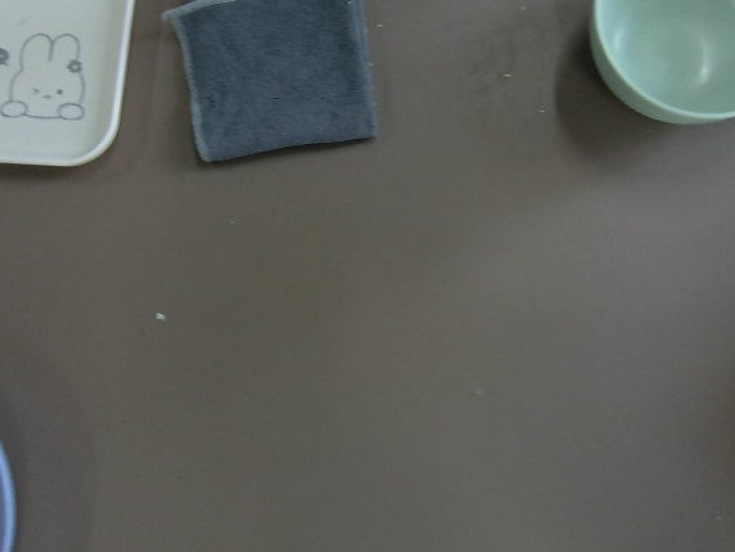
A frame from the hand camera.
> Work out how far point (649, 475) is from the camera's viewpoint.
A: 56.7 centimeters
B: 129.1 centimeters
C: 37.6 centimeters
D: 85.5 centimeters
C
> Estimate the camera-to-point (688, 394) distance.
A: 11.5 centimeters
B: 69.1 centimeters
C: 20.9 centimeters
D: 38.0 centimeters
D
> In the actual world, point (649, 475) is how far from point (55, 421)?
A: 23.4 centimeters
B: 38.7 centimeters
B
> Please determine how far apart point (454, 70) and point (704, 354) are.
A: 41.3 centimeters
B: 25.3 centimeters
B
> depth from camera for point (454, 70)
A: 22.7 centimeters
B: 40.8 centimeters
B
